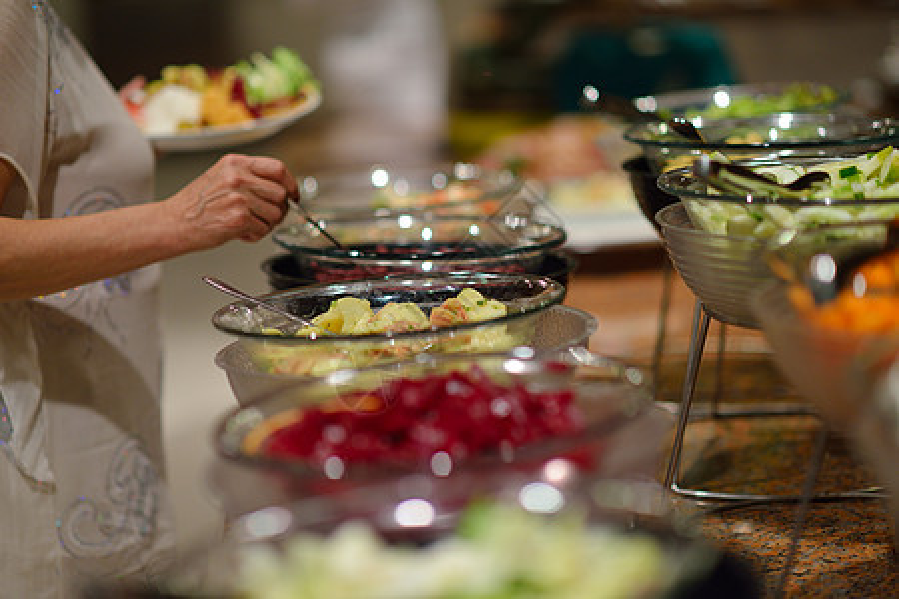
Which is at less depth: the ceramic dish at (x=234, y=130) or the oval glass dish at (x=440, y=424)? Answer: oval glass dish
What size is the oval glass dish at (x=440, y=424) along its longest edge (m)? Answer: 0.32
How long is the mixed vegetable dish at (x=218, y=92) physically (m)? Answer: 0.24
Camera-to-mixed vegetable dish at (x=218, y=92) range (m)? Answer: 2.00
